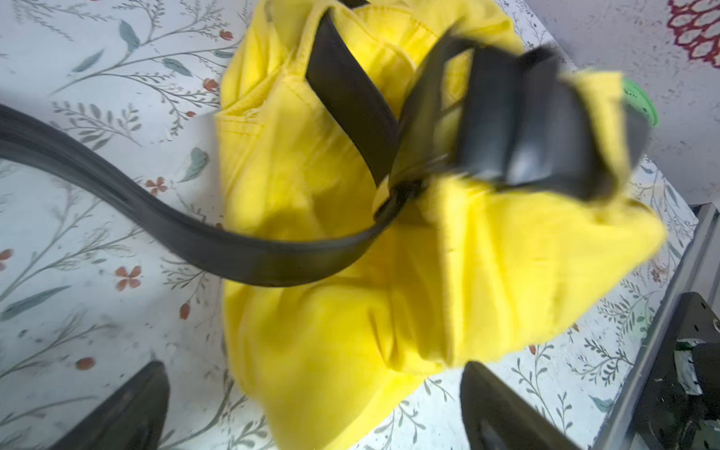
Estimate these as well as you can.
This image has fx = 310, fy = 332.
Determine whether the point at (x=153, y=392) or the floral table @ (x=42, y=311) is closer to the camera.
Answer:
point at (x=153, y=392)
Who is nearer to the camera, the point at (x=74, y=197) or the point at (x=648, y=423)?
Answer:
point at (x=74, y=197)
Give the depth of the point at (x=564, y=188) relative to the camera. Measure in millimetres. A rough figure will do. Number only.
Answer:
108
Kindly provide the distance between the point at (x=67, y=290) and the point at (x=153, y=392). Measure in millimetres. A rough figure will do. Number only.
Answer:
109
